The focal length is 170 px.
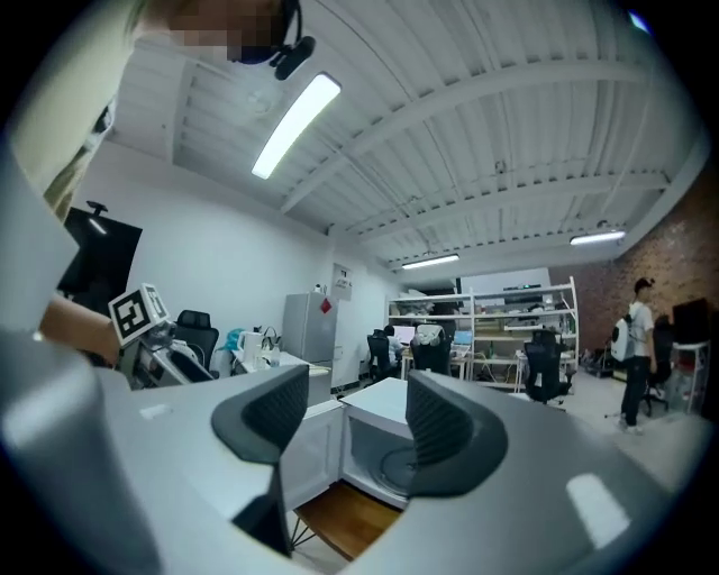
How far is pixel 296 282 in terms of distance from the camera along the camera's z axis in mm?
2653

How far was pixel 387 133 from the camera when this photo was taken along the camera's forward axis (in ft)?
4.329

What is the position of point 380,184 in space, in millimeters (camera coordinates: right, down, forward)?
(277, -1392, 2177)

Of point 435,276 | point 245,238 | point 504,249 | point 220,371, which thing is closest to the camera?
point 220,371

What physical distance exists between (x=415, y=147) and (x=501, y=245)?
115.04 inches

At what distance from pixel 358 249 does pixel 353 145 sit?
88.12 inches

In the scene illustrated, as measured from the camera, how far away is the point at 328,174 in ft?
6.051

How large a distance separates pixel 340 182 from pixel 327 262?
1411mm

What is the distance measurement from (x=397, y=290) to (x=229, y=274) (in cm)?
378.0

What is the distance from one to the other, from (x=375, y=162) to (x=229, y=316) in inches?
108.44

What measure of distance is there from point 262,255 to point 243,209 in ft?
2.525

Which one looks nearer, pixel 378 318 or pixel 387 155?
pixel 387 155

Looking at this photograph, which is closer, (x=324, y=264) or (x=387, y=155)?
(x=387, y=155)

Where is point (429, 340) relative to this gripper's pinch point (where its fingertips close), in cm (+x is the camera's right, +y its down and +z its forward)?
(84.8, 64.3, 181.6)

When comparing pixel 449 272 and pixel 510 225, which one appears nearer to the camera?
pixel 510 225

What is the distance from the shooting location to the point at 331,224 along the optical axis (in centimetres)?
319.1

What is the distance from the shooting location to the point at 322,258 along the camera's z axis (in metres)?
3.066

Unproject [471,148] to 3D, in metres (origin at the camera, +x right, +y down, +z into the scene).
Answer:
(1.303, -1.591, 1.466)

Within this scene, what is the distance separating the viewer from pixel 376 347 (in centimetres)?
286.1

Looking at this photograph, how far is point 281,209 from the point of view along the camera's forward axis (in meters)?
2.483

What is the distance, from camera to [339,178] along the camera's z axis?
2127mm

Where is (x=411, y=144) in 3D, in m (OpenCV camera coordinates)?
(0.589, -1.608, 1.585)

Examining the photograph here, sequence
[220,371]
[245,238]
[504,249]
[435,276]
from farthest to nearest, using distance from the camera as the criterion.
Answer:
1. [435,276]
2. [504,249]
3. [245,238]
4. [220,371]

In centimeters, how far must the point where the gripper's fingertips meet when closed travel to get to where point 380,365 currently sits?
306.1

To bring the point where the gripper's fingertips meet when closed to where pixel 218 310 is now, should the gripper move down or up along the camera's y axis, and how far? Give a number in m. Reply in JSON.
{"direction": "down", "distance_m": 0.293}

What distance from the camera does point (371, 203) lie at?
2.610m

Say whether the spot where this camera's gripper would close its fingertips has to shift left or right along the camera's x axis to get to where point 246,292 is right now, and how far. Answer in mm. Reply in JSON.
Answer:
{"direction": "left", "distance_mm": 1572}
